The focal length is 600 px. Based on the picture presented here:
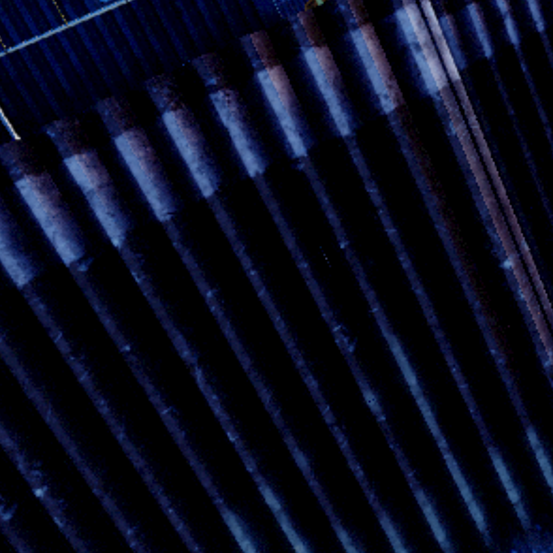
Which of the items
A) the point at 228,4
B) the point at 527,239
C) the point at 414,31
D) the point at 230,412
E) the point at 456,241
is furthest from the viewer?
the point at 527,239

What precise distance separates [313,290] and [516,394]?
8.77 ft

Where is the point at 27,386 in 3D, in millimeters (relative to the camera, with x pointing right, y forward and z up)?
(-2406, 6807, -1089)

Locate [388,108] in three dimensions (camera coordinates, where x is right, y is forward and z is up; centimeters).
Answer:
(116, 594, 172)

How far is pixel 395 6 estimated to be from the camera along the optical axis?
5706mm

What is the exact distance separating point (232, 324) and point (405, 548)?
3444 millimetres

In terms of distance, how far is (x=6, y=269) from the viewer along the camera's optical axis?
6.52m

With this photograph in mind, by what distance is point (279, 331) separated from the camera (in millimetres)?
6569

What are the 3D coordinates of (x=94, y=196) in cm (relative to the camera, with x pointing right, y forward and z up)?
(-167, 630, 79)

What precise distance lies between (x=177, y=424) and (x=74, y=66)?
4.84m

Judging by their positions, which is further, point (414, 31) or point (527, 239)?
point (527, 239)

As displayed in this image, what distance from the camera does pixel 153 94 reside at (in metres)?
6.04

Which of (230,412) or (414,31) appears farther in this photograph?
(230,412)

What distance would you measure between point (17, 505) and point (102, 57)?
544cm

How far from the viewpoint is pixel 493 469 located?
22.7 feet

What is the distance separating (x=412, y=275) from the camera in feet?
20.9

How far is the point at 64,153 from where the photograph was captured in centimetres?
622

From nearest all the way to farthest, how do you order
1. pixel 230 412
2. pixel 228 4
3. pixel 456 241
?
pixel 456 241 < pixel 230 412 < pixel 228 4

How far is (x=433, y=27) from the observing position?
5.96 metres

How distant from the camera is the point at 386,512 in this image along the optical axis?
708 cm

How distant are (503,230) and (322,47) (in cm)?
271

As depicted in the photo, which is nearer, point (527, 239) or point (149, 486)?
point (149, 486)

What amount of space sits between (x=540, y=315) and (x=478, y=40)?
5292 millimetres
